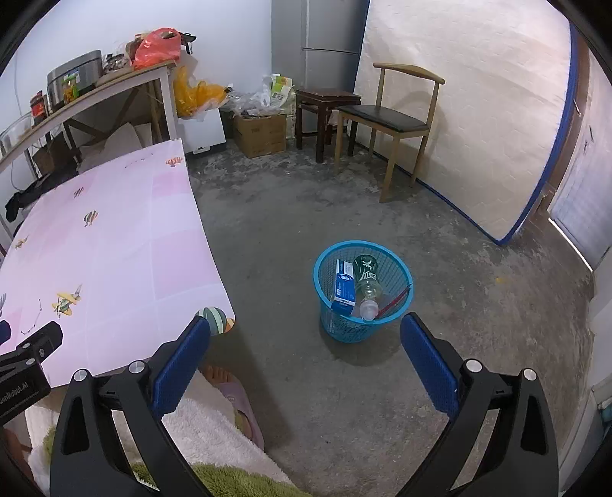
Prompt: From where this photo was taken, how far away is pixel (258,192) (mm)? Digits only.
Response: 1176

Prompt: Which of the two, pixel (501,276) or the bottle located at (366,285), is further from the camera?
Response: pixel (501,276)

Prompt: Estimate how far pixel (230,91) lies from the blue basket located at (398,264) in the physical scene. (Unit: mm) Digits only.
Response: 1887

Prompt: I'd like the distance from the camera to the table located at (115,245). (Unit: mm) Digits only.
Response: 244

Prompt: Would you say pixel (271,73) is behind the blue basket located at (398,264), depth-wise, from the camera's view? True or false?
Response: True

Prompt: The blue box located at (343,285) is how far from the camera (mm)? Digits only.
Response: 515

